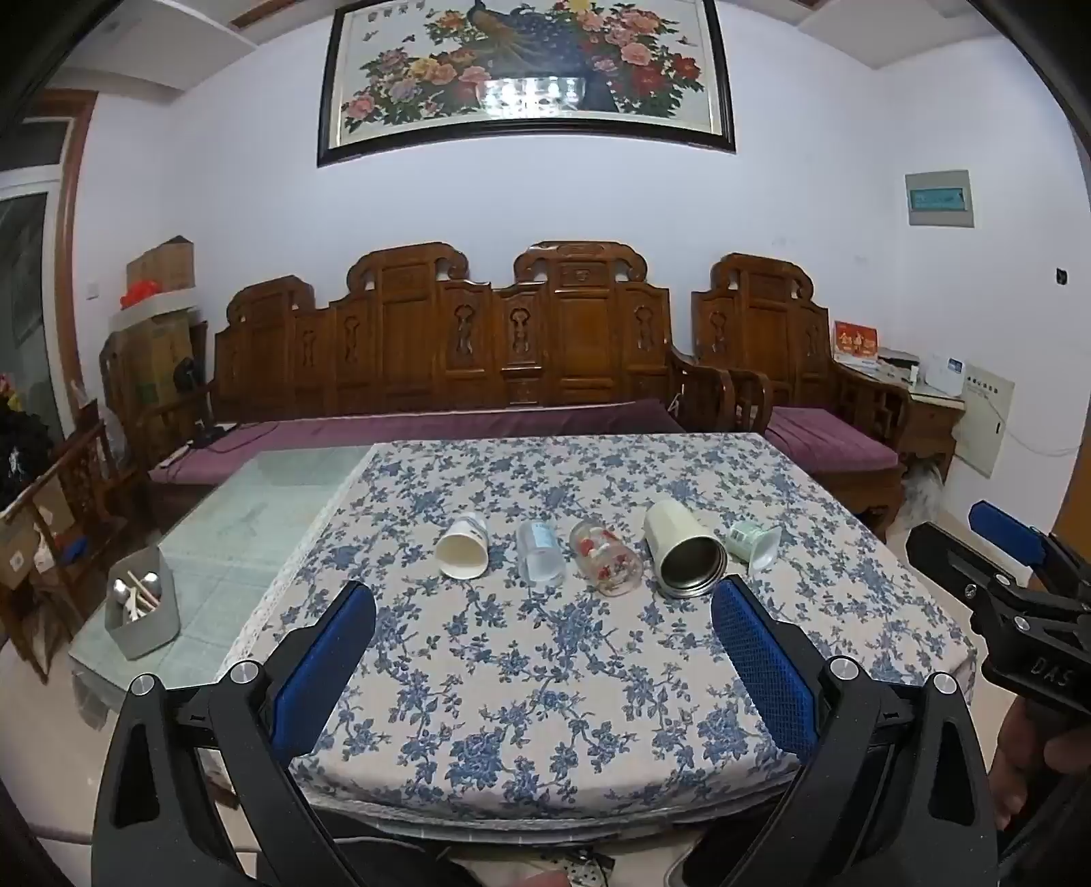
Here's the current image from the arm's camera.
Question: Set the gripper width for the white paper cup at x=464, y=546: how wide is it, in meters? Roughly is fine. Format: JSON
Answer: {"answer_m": 0.07}

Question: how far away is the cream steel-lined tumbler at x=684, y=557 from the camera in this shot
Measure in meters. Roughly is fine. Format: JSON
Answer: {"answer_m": 0.50}

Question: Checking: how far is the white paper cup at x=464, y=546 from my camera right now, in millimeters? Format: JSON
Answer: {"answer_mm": 529}

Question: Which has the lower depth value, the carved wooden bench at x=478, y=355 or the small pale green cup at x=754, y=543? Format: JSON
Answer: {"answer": "small pale green cup"}

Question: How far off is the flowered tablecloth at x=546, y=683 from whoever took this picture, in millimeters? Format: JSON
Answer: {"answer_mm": 385}

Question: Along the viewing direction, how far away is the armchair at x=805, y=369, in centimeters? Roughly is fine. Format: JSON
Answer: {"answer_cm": 157}

